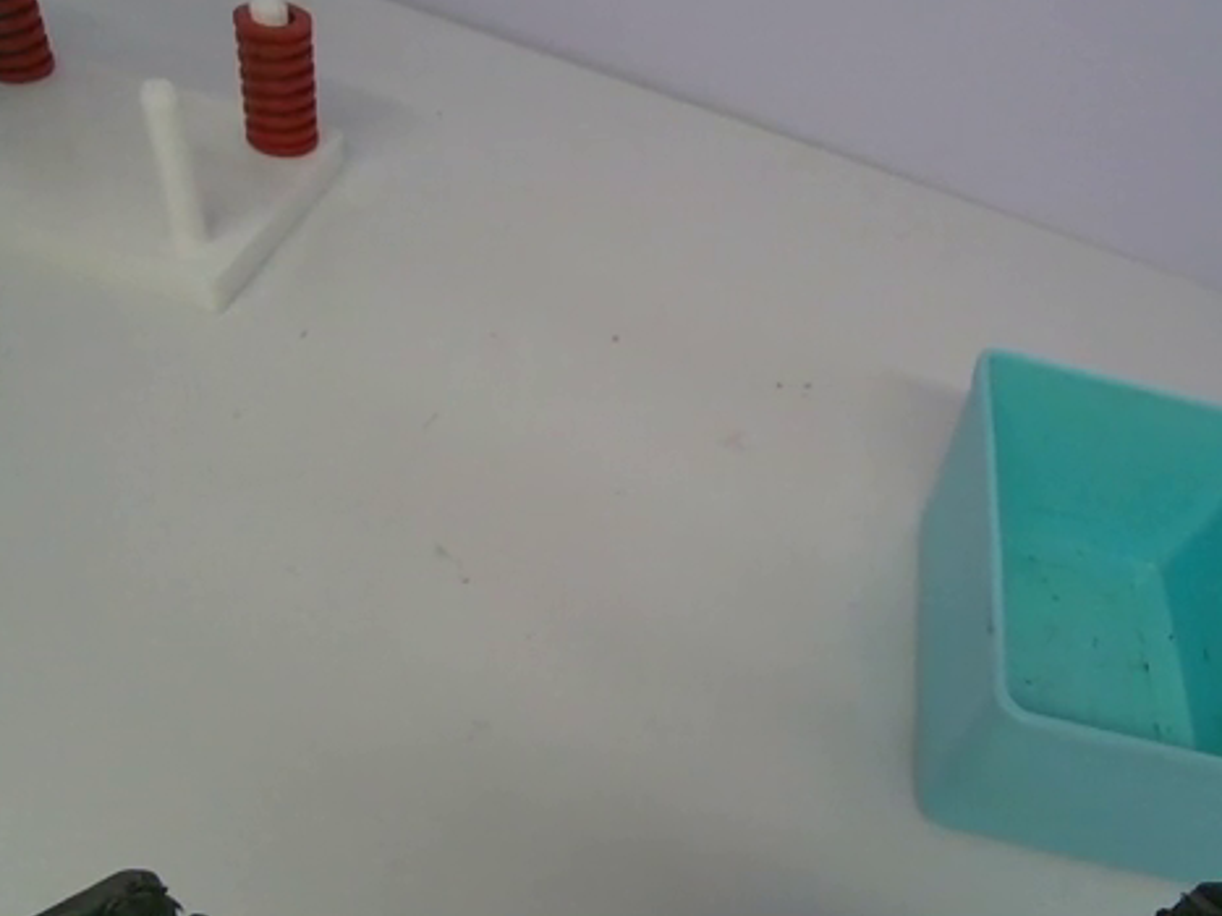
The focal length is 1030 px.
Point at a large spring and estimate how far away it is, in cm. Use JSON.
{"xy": [276, 30], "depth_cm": 38.8}
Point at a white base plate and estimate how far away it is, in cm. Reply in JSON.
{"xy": [37, 171], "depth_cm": 40.4}
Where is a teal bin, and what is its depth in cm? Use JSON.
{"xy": [1150, 684], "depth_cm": 34.0}
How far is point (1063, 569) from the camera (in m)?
0.37
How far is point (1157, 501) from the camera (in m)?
0.35
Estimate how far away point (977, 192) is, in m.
0.52
